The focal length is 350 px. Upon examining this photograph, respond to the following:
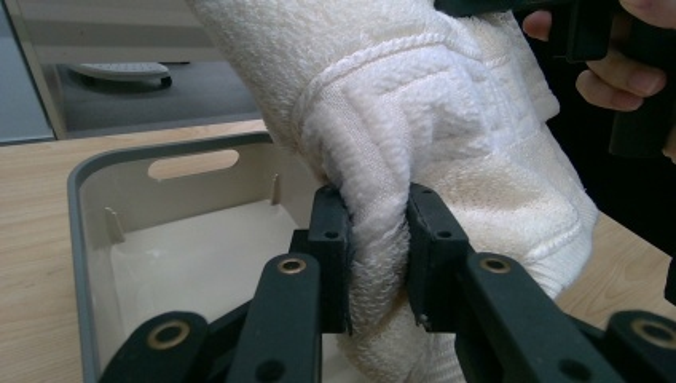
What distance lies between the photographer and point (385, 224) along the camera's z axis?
8.9 cm

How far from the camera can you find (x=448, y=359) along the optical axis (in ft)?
0.318

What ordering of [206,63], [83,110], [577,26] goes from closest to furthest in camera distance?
[577,26] → [83,110] → [206,63]

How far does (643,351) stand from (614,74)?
18.8 centimetres

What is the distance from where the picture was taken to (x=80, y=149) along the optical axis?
0.416 metres

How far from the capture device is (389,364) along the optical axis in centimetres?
9.3

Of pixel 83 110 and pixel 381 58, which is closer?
pixel 381 58

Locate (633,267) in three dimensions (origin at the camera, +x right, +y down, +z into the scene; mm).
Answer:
(376, 96, 437)

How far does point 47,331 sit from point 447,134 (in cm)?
31.2

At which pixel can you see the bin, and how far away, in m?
(82, 209), 0.244 m

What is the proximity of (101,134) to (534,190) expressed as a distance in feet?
5.343

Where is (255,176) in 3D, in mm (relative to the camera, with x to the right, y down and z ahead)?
(-89, -17, 374)

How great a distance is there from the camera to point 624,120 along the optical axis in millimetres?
195

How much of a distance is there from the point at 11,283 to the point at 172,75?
1871 mm

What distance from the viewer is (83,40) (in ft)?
3.679

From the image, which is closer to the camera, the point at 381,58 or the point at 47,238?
the point at 381,58

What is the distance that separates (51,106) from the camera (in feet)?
3.831

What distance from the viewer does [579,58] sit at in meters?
0.178
